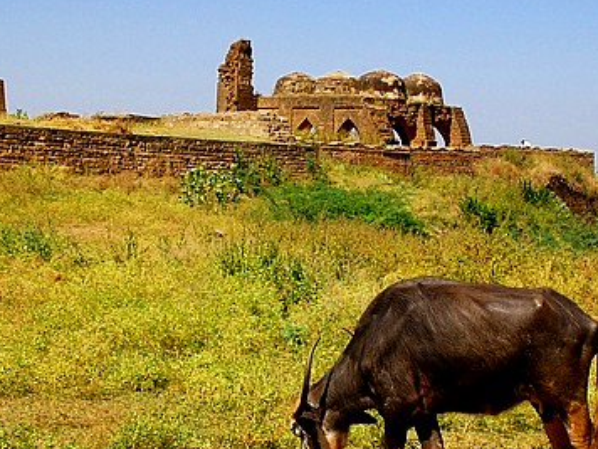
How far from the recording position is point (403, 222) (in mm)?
17030

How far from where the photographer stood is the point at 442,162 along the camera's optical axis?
75.2 feet

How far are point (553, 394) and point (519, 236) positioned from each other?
1195 centimetres

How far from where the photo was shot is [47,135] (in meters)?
17.5

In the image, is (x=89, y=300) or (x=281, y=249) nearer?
(x=89, y=300)

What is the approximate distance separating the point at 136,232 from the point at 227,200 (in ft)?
13.7

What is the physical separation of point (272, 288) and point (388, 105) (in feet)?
54.0

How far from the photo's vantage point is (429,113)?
28042 mm

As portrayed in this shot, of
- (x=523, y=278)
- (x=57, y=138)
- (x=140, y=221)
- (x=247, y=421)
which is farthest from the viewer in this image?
(x=57, y=138)

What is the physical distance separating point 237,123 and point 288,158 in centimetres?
340

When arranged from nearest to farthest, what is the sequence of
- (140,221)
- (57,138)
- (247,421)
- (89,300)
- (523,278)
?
(247,421) < (89,300) < (523,278) < (140,221) < (57,138)

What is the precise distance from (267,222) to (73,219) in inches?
106

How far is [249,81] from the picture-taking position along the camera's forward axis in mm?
28562

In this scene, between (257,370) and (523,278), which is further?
(523,278)

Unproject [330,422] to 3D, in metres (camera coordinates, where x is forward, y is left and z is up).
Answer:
(6.04, -0.17, -1.11)

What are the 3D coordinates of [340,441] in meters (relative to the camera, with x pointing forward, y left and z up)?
(6.06, -0.23, -1.22)

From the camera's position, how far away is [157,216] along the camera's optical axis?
15.4m

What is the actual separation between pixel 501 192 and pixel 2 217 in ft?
34.8

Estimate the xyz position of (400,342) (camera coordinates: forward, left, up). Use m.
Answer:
(5.75, -0.54, -0.63)

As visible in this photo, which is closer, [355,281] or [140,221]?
[355,281]

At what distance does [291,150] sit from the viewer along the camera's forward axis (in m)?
20.5

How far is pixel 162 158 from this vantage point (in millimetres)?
18693

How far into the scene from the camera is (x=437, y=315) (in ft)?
18.7
